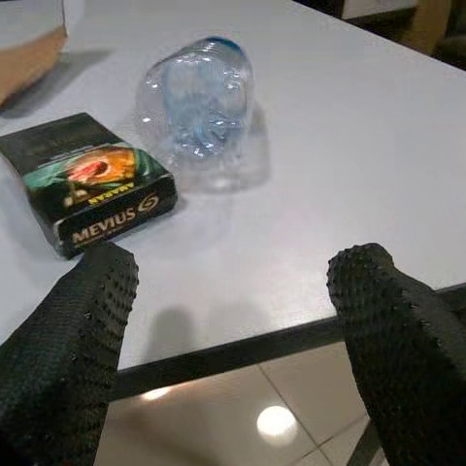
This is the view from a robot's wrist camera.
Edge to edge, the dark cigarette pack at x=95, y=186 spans 2.2 inches.
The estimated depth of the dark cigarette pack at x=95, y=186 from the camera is 6.9 inches.
